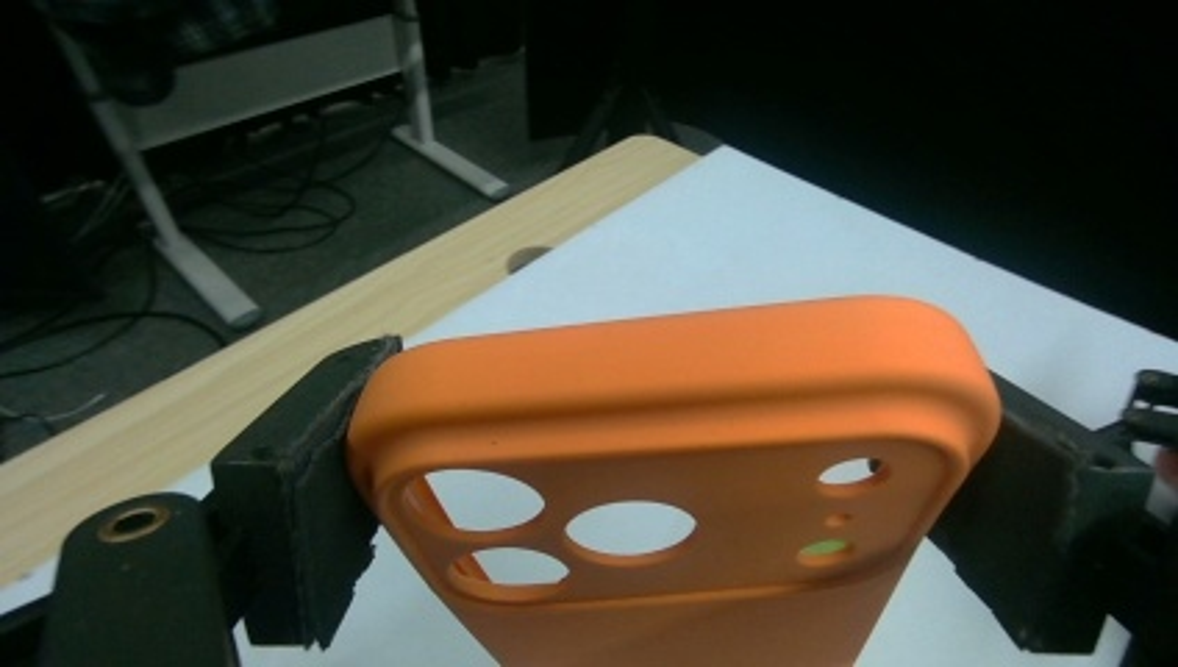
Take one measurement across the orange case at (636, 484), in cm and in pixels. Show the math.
Actual span ≈ 7.1 cm
Endpoints: (363, 490), (962, 478)
Span in the image = √((962 − 363)² + (490 − 478)²) = 599 px
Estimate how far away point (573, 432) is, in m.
0.064
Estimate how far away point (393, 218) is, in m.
1.656
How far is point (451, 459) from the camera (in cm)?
6.7
